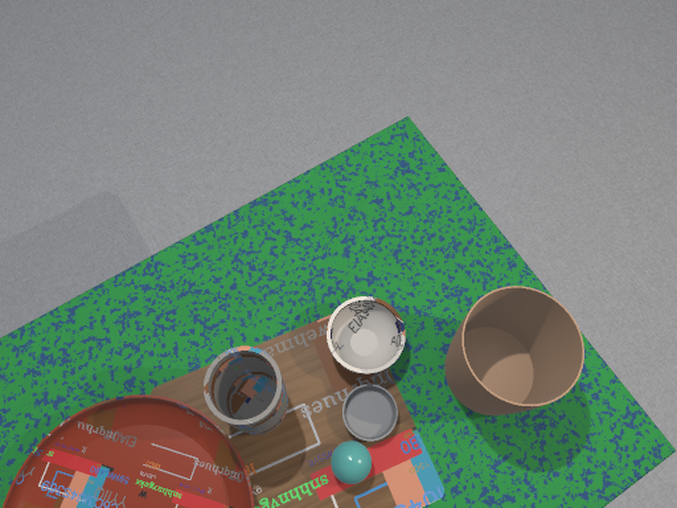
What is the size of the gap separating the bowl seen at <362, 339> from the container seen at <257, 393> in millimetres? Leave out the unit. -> 60
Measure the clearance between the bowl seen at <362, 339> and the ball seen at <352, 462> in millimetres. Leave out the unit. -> 70
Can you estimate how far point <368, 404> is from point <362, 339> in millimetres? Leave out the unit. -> 74
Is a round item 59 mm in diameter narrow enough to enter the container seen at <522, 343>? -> yes
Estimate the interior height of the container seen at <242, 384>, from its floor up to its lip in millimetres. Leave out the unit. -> 122
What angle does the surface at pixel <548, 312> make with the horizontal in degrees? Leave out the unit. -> 89
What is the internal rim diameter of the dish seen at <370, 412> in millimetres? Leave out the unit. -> 57
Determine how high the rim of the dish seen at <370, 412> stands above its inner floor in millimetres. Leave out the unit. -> 12
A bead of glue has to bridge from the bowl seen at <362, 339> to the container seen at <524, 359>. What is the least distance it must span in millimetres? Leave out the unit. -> 48
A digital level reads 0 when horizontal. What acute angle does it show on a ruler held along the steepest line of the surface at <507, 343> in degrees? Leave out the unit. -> 1
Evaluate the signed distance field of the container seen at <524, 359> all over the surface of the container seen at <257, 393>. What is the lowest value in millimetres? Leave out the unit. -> 171
